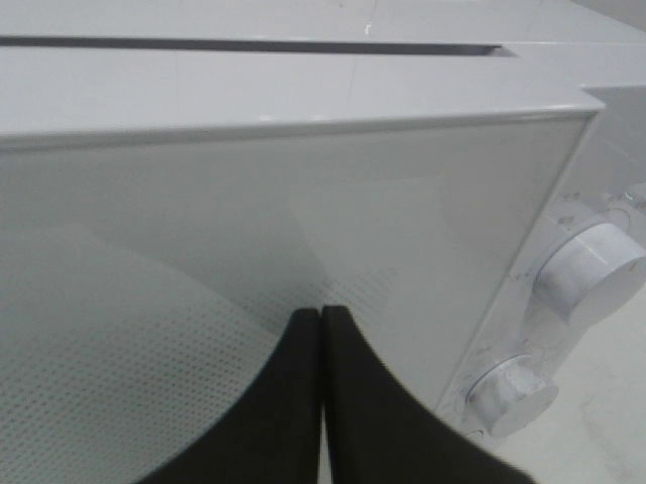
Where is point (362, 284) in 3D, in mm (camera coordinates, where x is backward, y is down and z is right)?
(-130, 17, 11)

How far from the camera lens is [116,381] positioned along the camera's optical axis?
112 millimetres

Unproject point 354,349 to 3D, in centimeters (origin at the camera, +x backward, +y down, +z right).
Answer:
(-9.5, 2.5, 0.6)

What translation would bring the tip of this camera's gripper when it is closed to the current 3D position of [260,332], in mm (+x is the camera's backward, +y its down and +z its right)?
(-2, -4, -15)

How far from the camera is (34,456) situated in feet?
0.374

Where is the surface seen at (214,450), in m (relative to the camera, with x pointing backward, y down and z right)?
(-0.066, 0.030, -0.014)

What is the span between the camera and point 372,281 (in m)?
0.131

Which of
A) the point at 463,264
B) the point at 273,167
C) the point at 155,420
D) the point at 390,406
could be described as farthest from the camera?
the point at 463,264

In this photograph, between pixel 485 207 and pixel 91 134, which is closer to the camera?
pixel 91 134

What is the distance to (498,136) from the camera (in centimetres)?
11.8

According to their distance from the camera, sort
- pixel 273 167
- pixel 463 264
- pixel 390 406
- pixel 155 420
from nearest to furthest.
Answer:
pixel 390 406 < pixel 273 167 < pixel 155 420 < pixel 463 264

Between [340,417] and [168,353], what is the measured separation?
0.054m

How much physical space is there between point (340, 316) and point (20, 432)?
0.073 meters

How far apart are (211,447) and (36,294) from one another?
4.8cm

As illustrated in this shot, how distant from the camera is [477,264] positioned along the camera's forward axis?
149 millimetres

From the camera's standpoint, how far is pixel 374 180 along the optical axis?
0.110 meters

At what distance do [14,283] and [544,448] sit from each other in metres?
0.356

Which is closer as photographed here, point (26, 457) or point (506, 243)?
point (26, 457)

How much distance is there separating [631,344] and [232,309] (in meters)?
0.439

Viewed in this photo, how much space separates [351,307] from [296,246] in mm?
31

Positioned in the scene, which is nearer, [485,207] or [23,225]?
[23,225]

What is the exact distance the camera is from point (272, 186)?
99 millimetres

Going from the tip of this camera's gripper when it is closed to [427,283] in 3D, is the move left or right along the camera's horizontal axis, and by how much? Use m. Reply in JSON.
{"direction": "right", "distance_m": 0.030}

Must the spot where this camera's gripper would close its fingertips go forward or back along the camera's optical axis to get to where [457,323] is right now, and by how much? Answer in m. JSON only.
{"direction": "forward", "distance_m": 0.044}

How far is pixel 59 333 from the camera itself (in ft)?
0.321

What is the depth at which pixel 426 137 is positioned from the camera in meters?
0.108

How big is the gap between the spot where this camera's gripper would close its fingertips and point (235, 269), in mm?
31
